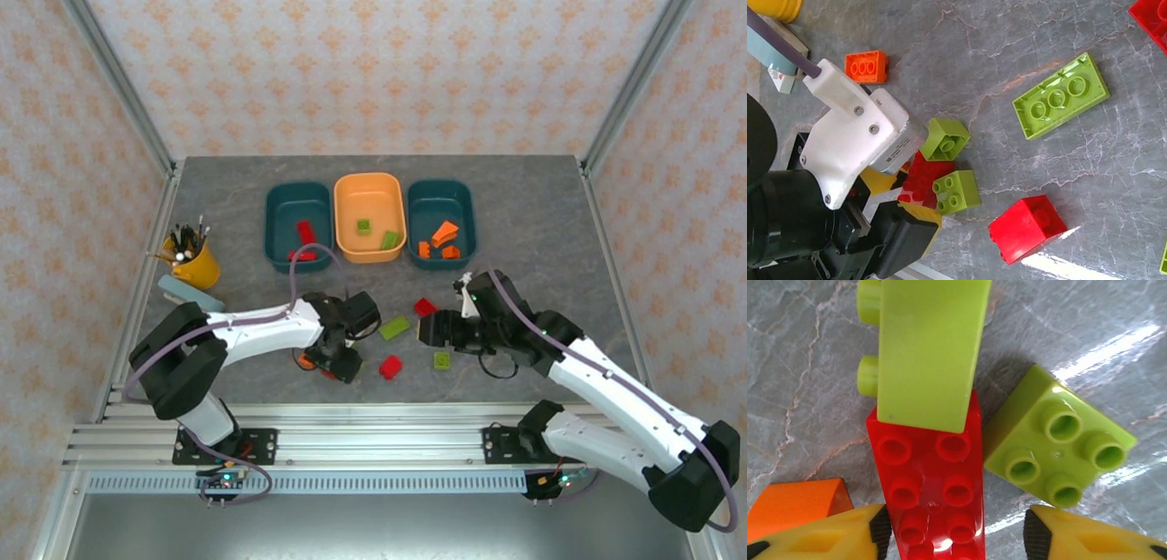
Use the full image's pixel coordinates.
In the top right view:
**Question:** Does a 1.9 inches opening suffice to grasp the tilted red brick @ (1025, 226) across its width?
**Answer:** yes

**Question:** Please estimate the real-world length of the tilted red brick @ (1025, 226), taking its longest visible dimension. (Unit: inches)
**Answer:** Roughly 2.0 inches.

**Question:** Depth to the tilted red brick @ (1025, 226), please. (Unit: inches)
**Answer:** It's about 8.9 inches away.

